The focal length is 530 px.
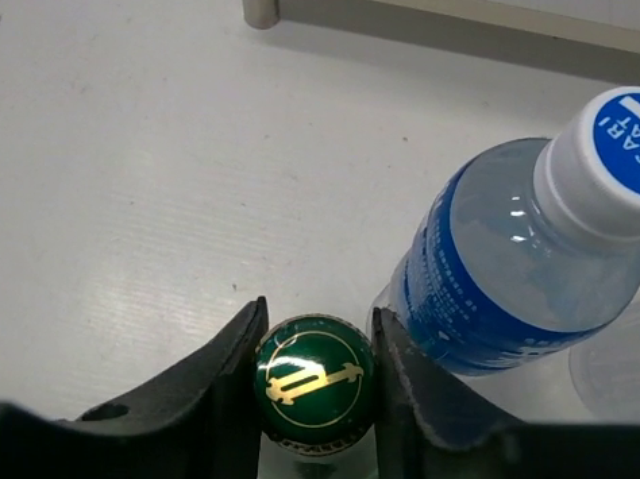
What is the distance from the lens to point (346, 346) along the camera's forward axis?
4.67 inches

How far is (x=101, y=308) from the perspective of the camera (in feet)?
0.96

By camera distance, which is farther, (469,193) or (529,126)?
(529,126)

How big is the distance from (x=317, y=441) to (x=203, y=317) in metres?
0.19

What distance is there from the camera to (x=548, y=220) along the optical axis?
119 mm

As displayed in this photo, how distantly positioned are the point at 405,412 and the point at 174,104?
11.97 inches

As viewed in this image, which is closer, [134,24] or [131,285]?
[131,285]

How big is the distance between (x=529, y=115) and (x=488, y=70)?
43mm

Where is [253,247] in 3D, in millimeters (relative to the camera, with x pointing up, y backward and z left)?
(-5, -309, 38)

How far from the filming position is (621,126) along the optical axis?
4.07 inches

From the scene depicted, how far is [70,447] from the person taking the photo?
0.141 feet

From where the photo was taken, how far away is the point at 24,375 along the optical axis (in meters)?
0.28

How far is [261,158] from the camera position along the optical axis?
33.0 cm

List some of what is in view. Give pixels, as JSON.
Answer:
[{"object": "green glass bottle", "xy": [315, 394]}]

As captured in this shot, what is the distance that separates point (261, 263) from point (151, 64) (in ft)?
0.51

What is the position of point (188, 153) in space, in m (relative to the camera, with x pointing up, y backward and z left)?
(0.053, -0.329, 0.080)

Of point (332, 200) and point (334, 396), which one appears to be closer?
point (334, 396)

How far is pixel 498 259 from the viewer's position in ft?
0.44
